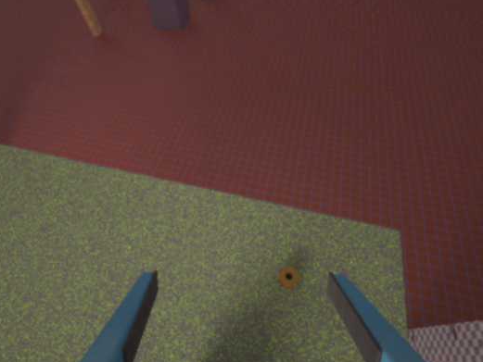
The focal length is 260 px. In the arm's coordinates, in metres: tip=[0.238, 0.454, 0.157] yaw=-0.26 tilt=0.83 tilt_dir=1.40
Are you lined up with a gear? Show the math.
Gear: pixel (286, 281)
Spot straight below the gripper: (247, 322)
Gap right in the picture ≈ 0.048 m
Gap up in the picture ≈ 0.042 m
Picture right, in the arm's axes = (cos(yaw), sin(yaw)) = (cos(-0.26), sin(-0.26)) = (0.966, -0.257)
Picture up, in the arm's axes = (-sin(yaw), cos(yaw)) = (0.257, 0.966)
Move = gap right × picture right + gap up × picture up = 0.048 × (0.966, -0.257) + 0.042 × (0.257, 0.966) = (0.057, 0.028) m
New position = tip + move = (0.238, 0.454) + (0.057, 0.028) = (0.295, 0.482) m
Distance to move = √(0.057² + 0.028²) = 0.064 m
Lined up (within 0.02 m)? 0.064 ≥ 0.02, so no
